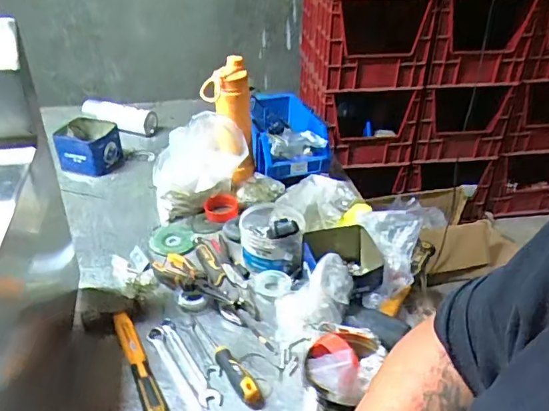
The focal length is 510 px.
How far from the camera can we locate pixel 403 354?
0.380 metres

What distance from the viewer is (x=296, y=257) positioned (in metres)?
0.929

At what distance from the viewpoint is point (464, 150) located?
2.219m

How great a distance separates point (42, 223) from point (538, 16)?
1.925 metres

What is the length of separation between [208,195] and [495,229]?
5.548 feet

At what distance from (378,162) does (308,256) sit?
4.778 feet

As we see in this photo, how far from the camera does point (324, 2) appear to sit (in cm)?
176.8

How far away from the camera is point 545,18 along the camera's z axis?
1972mm

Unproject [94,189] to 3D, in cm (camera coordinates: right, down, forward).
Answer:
(-40.8, -3.5, 115.0)

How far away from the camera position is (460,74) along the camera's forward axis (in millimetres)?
2034

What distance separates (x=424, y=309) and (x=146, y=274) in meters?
0.478

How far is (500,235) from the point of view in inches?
90.87

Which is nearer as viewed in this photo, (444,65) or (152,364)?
(152,364)

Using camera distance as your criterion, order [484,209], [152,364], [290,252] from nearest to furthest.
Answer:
[152,364]
[290,252]
[484,209]

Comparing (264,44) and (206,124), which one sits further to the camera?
(264,44)

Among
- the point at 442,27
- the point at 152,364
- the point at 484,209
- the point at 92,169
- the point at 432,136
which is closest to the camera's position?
the point at 152,364

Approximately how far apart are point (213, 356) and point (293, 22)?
1.455m

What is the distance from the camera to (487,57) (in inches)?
78.45

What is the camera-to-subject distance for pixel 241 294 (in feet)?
2.768

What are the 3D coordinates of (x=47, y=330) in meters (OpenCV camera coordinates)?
(-0.339, 0.187, 0.758)

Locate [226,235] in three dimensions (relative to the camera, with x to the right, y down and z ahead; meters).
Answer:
(-0.093, 0.058, 0.990)

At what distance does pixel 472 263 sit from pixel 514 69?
0.820 meters
